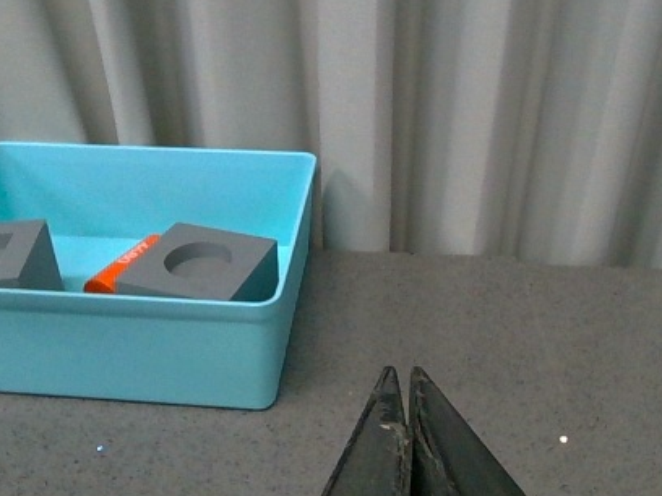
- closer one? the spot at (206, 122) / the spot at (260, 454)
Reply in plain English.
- The spot at (260, 454) is closer.
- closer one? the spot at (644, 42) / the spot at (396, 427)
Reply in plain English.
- The spot at (396, 427) is closer.
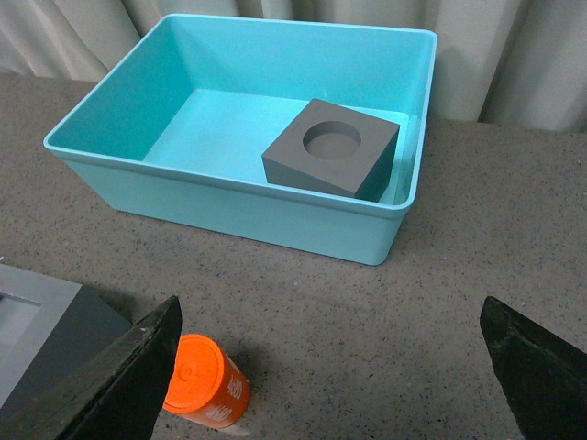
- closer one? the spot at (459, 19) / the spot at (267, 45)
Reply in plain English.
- The spot at (459, 19) is closer.
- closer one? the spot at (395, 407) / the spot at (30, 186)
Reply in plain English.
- The spot at (395, 407) is closer.
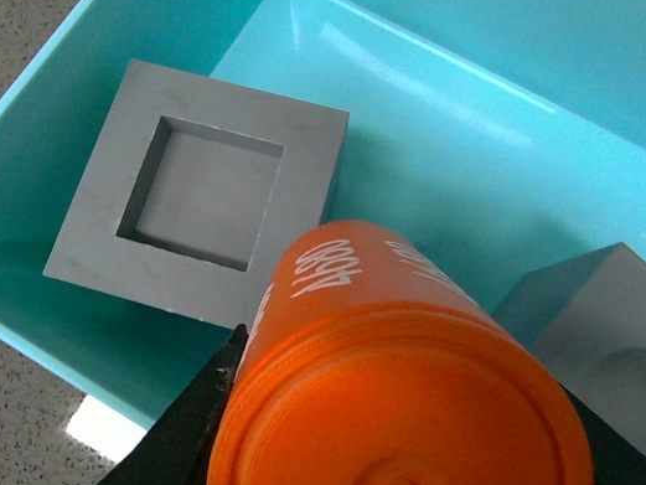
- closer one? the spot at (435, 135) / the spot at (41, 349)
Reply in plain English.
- The spot at (41, 349) is closer.
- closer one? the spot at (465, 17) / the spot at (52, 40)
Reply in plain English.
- The spot at (52, 40) is closer.
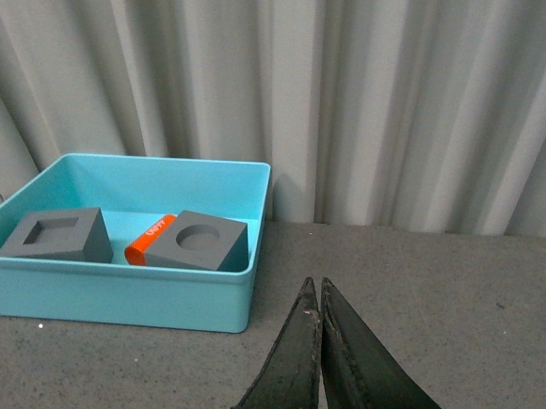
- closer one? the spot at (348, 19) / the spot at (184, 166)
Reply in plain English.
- The spot at (348, 19) is closer.
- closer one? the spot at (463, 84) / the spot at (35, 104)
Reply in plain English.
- The spot at (463, 84) is closer.
